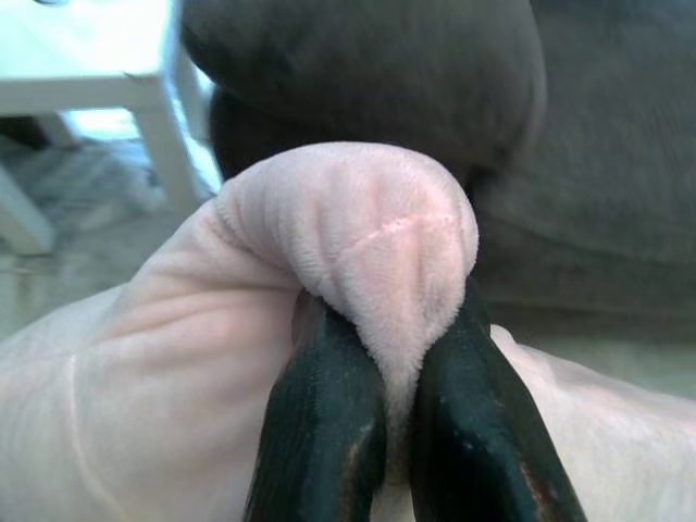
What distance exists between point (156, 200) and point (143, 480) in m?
0.879

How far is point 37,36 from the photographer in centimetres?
56.3

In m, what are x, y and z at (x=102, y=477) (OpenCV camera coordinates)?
(-0.064, 0.057, 0.110)

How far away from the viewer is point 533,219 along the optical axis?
387mm

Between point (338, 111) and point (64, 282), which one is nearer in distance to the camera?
point (338, 111)

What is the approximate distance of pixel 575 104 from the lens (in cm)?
39.7

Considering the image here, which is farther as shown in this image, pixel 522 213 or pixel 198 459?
pixel 522 213

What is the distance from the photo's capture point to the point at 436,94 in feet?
0.869

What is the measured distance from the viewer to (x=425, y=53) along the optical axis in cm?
25.3

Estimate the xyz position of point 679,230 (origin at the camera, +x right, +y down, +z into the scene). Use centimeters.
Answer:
(30.1, -2.4, 39.7)

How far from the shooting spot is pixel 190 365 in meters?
0.114

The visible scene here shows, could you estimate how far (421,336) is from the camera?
0.062m

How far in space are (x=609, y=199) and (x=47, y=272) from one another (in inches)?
36.16

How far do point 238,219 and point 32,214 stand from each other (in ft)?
2.863

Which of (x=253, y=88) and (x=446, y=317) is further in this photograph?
(x=253, y=88)

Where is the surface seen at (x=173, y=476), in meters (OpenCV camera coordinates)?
(-0.045, 0.056, 0.108)

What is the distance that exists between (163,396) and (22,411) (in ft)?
0.142

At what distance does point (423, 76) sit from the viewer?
258mm

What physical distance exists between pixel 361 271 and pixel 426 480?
0.031m

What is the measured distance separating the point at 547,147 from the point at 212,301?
0.353 meters

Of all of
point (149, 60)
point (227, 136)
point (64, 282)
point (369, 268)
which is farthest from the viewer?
point (64, 282)

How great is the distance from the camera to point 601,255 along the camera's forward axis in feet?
1.349

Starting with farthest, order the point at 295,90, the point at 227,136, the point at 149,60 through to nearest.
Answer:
the point at 149,60 > the point at 227,136 > the point at 295,90
